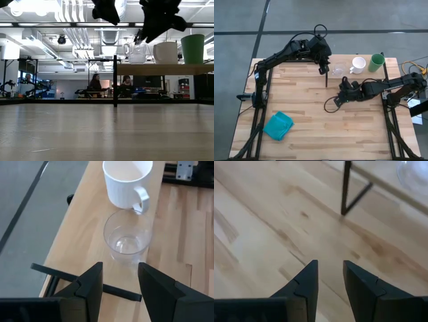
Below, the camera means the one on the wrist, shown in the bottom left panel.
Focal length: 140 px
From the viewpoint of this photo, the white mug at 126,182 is 0.23 m away.
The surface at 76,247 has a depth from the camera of 0.30 m.
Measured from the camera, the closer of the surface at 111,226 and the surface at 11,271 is the surface at 111,226.
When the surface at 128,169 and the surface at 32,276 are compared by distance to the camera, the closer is the surface at 128,169.
